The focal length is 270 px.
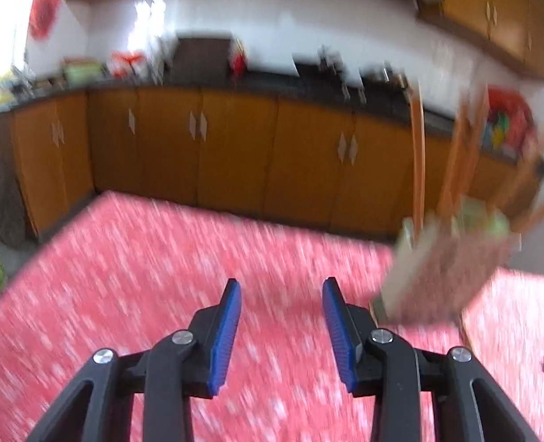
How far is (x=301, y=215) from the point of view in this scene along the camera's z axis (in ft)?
4.945

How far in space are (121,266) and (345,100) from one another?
4.236 ft

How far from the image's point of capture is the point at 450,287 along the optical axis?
0.228 meters

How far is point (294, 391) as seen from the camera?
0.677ft

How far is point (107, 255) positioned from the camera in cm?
30.8

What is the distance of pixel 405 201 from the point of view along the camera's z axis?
1400 millimetres

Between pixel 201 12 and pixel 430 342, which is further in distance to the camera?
pixel 201 12

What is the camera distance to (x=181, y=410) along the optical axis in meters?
0.049

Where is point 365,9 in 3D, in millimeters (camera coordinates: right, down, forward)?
(604, -1414, 1318)

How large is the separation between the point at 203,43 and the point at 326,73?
878mm

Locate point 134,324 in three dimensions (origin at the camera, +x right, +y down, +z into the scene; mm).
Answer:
(-140, 104, 235)

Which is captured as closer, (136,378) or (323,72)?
(136,378)

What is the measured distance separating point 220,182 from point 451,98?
1747 millimetres

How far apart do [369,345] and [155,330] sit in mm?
230

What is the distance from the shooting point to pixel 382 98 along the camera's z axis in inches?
53.20

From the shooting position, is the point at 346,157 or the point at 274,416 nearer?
the point at 274,416

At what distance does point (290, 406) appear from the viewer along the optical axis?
192 millimetres

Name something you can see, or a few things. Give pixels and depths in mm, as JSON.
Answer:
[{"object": "red tablecloth", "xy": [129, 285], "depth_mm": 278}]
